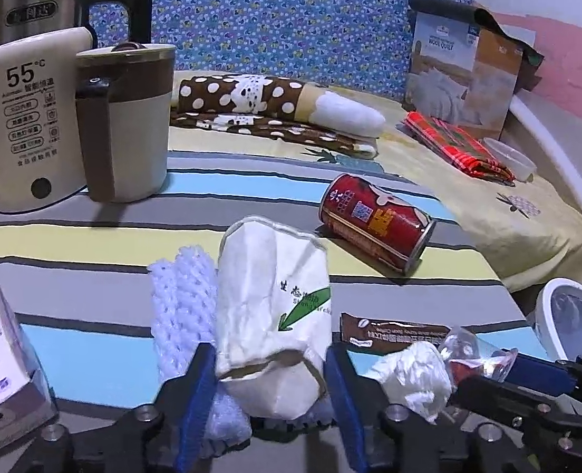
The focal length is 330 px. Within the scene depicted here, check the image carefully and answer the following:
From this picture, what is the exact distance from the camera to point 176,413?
75 millimetres

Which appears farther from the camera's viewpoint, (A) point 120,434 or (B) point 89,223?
(B) point 89,223

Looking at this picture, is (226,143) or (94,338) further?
(226,143)

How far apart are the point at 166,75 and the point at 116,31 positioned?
1.179 meters

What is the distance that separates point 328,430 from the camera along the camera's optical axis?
0.444 feet

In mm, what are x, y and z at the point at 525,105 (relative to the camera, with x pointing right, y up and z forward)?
(987, 573, 1018)

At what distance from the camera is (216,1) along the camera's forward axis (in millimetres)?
1006

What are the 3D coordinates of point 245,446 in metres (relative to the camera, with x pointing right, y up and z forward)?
(-0.019, -0.093, 0.122)

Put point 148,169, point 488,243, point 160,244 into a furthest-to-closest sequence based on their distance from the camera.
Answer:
point 488,243, point 148,169, point 160,244

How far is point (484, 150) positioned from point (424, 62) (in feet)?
1.763

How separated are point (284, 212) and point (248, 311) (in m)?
0.176

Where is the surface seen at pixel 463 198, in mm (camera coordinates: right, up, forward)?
(367, 87, 619)

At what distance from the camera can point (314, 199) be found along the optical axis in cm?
31.7

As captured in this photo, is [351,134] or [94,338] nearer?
[94,338]

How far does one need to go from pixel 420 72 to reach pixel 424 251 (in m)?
1.249

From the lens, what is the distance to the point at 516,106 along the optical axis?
3.422 ft

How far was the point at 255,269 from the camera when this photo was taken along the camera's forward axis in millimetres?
134

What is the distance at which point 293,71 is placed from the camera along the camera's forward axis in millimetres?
1249

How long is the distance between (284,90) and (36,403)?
675 mm

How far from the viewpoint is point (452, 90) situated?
1.047 metres

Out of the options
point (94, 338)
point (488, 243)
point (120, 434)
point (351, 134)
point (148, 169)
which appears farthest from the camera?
point (351, 134)

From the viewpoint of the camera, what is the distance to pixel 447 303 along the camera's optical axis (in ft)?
0.749

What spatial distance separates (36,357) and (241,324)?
117 millimetres
